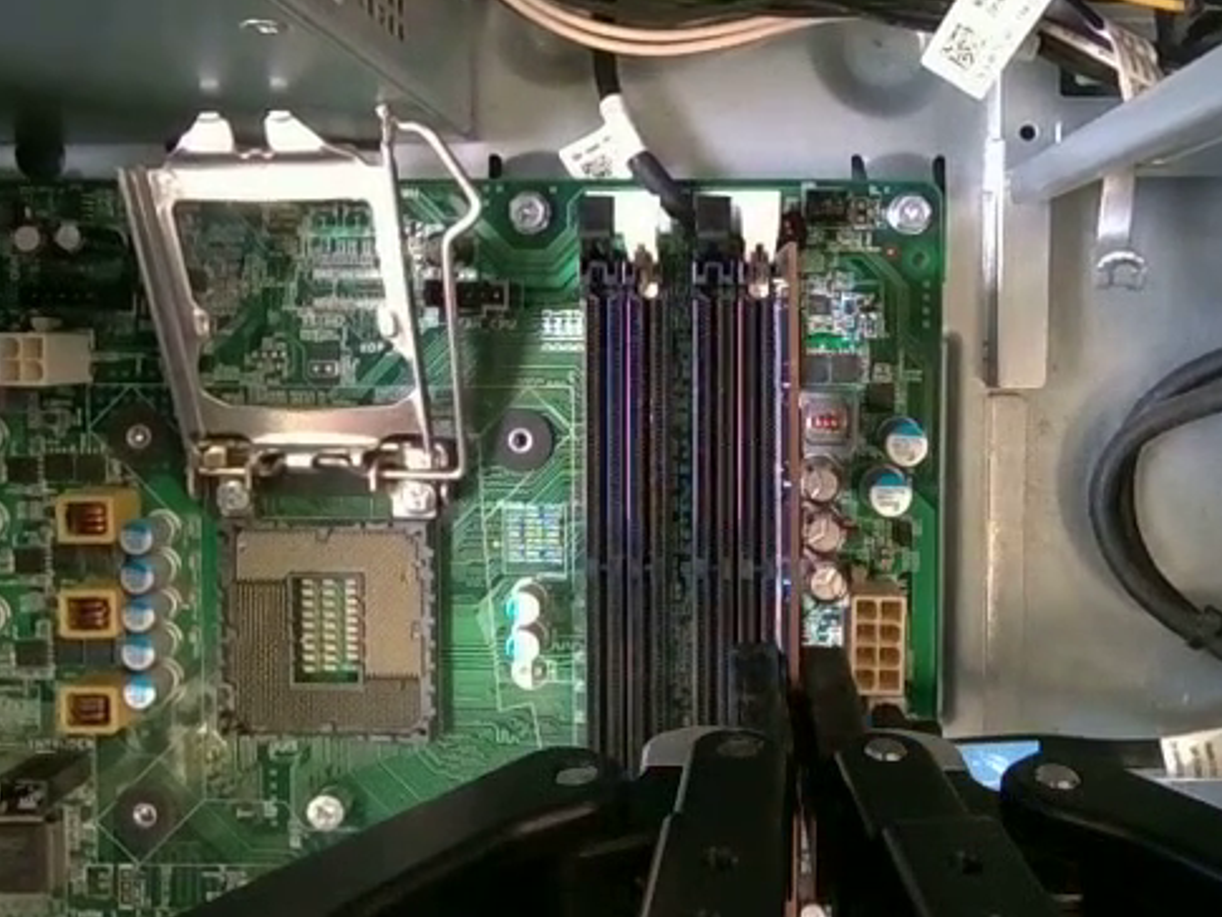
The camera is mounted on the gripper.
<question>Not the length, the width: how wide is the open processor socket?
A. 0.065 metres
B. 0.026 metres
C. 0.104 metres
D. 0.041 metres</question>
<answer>D.</answer>
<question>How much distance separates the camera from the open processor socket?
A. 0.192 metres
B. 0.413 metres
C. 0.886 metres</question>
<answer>A.</answer>
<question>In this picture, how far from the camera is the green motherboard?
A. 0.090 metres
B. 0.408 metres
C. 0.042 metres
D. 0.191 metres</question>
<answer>D.</answer>
